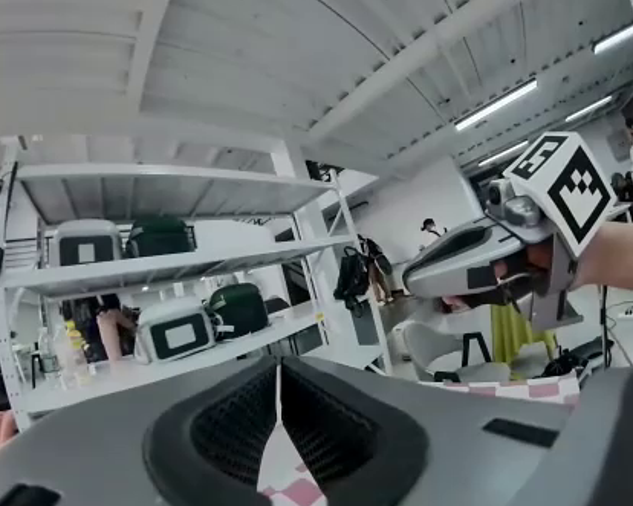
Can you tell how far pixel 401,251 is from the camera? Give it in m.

5.045 metres

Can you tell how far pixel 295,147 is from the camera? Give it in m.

2.333 metres

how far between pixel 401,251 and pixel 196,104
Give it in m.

4.656 metres

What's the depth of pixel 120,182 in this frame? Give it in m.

0.812 metres

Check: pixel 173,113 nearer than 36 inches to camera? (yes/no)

no

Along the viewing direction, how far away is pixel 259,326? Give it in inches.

44.1 inches

